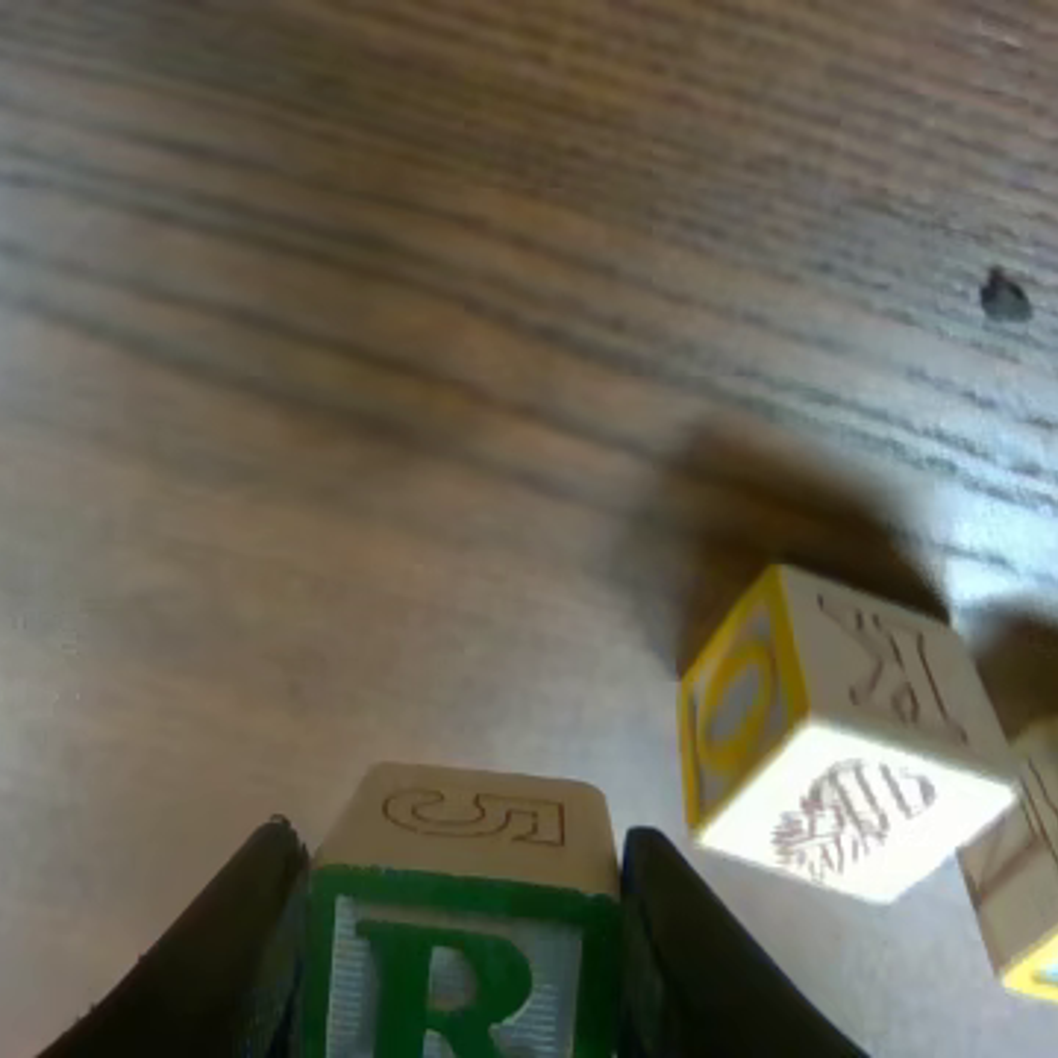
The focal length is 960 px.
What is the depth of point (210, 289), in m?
0.119
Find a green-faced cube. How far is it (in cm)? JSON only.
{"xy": [468, 880], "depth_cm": 7.7}
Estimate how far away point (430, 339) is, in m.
0.120
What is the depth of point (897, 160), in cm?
10.0
